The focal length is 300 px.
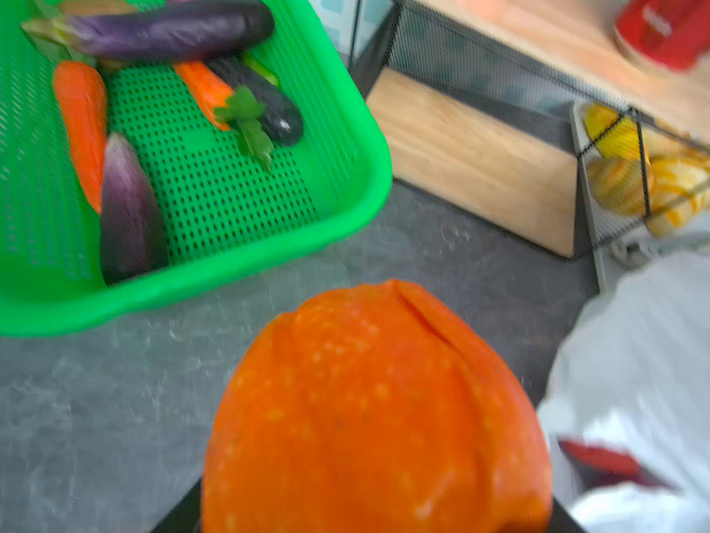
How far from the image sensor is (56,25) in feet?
0.861

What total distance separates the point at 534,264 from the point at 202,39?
407 millimetres

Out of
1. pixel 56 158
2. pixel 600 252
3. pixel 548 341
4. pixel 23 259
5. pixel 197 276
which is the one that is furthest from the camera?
pixel 600 252

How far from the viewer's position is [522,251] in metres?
0.332

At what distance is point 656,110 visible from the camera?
7.52 inches

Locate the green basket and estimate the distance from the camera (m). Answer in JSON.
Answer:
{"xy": [353, 184], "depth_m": 0.257}

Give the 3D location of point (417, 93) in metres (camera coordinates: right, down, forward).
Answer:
(0.082, -0.211, 0.379)

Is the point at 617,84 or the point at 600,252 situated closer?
the point at 617,84

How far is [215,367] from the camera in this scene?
0.803 ft

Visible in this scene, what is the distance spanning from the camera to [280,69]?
0.331m

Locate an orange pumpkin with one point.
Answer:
(376, 415)

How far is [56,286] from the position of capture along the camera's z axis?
204 millimetres

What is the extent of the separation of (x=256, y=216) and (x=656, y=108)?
324mm

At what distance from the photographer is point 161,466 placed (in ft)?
0.715

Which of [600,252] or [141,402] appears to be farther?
[600,252]

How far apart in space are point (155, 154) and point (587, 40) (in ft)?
1.244

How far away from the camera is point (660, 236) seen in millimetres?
364

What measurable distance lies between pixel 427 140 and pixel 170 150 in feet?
0.920

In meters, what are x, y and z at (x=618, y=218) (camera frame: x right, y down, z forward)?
(0.344, -0.059, 0.369)
